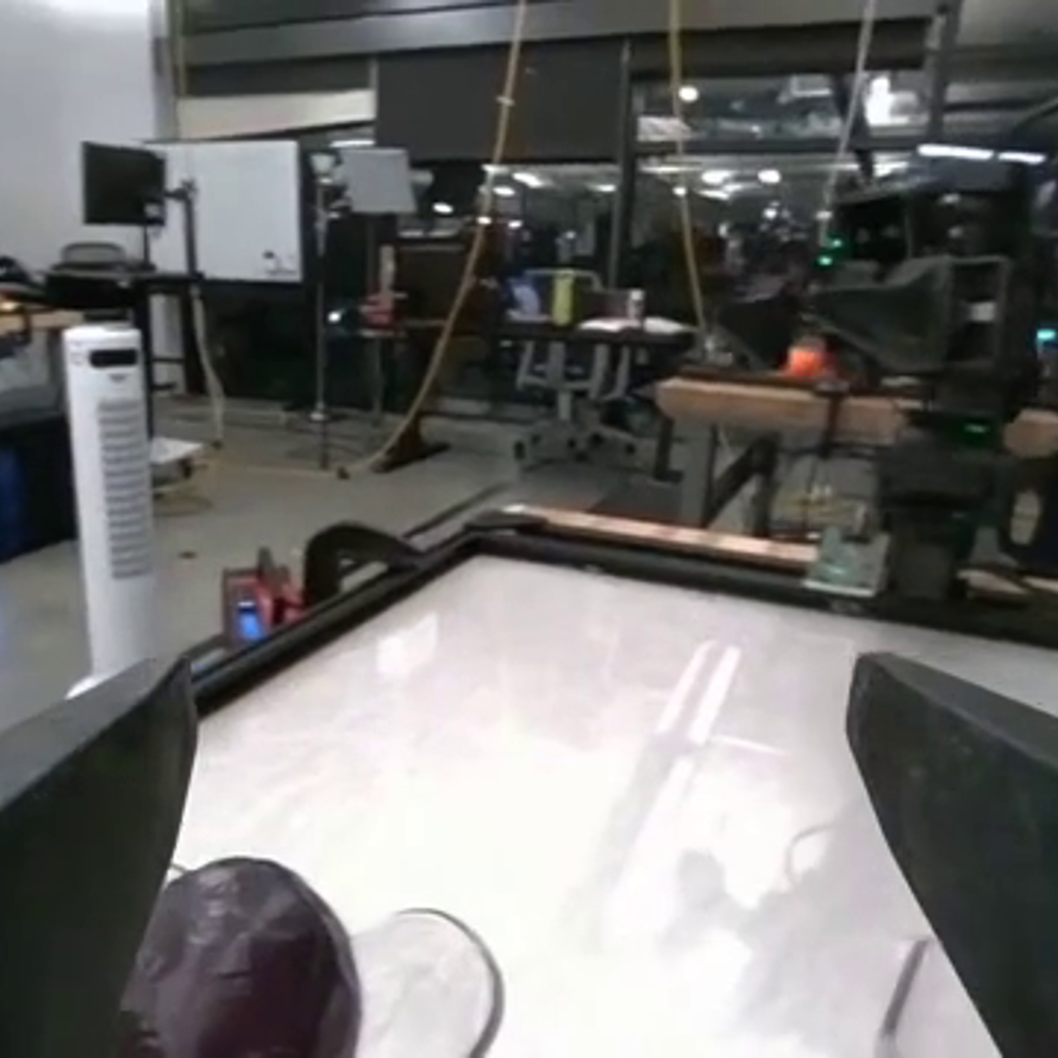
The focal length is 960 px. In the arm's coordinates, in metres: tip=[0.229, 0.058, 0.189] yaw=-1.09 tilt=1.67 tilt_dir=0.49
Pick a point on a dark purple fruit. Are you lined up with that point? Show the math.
Dark purple fruit: at (245, 956)
Going straight down, the gripper lands: below the image
Gap right in the image ≈ -0.042 m
Gap up in the image ≈ 0.050 m
Image right, in the arm's axes = (cos(yaw), sin(yaw)) = (cos(-1.09), sin(-1.09)) = (0.462, -0.887)
Image up, in the arm's axes = (-sin(yaw), cos(yaw)) = (0.887, 0.462)
Move = gap right × image right + gap up × image up = -0.042 × (0.462, -0.887) + 0.050 × (0.887, 0.462) = (0.025, 0.060) m
New position = tip + move = (0.229, 0.058) + (0.025, 0.060) = (0.254, 0.118) m
Length of the move = √(0.025² + 0.060²) = 0.065 m
Lined up (within 0.02 m)? 0.065 ≥ 0.02, so no
